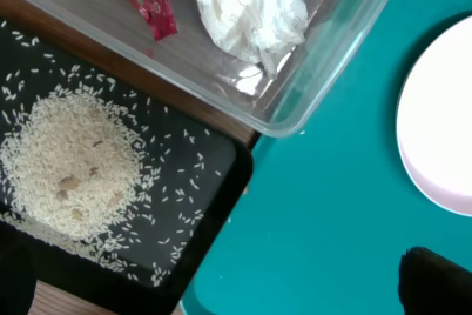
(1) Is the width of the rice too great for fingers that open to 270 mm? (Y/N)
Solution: N
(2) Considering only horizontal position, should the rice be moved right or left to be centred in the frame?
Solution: Right
